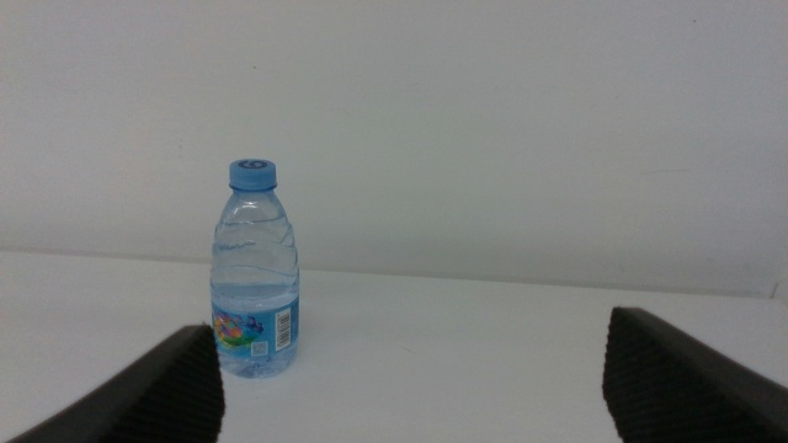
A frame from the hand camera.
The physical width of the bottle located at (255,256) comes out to 64 mm.
